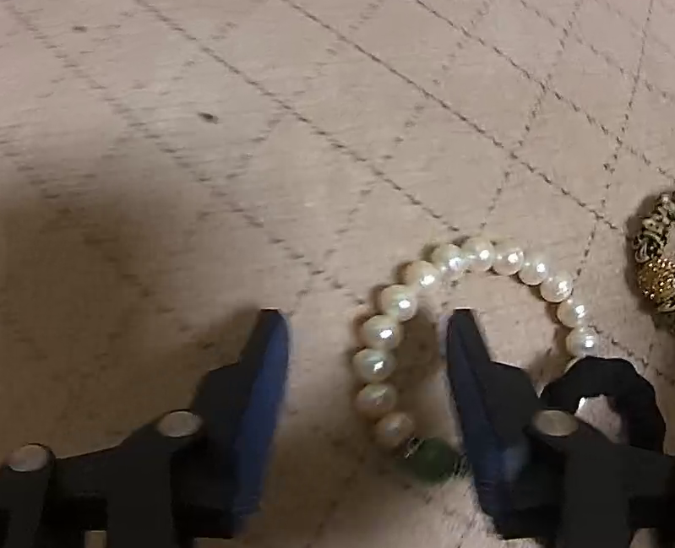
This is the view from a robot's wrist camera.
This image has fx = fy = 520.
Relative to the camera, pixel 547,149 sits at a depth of 0.156 m.
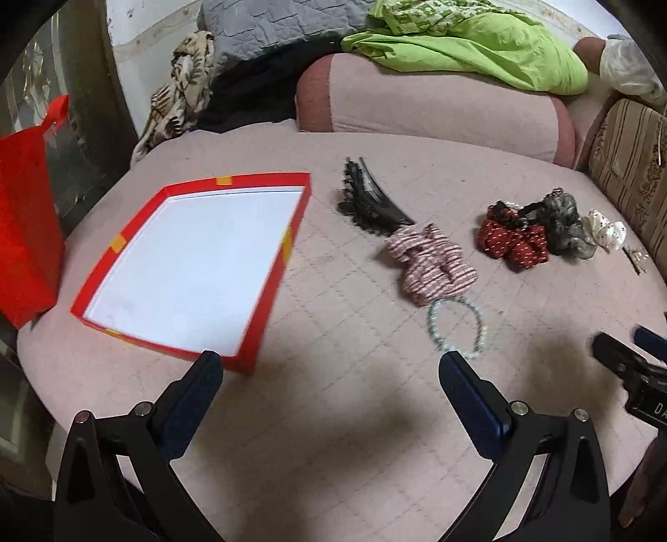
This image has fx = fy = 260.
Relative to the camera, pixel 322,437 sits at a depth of 0.144 m.
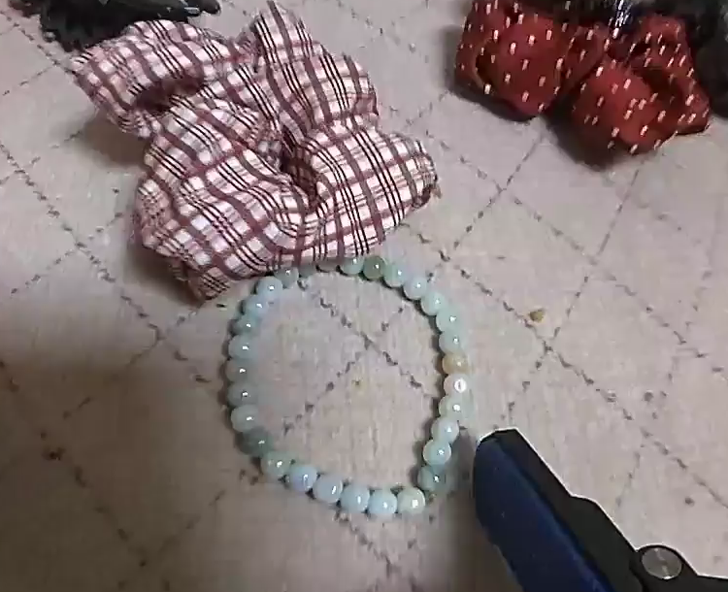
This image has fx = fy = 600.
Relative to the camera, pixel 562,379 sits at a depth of 0.132 m.
